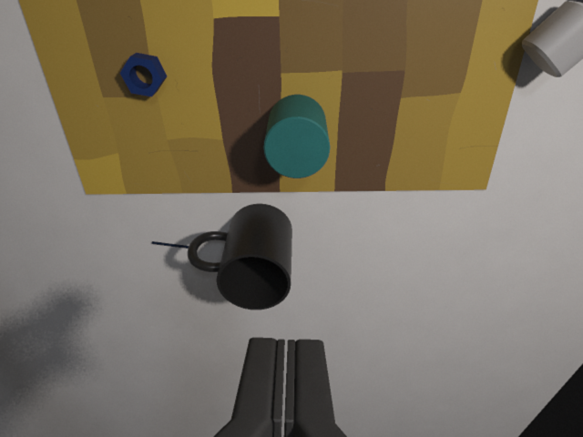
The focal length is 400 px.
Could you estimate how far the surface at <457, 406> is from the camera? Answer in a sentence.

I'd say 65.6 centimetres.

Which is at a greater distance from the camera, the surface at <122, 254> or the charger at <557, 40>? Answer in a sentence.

That would be the surface at <122, 254>.

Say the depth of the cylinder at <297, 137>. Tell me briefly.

Around 33.5 centimetres.

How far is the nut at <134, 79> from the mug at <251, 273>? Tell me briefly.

About 23.0 centimetres.

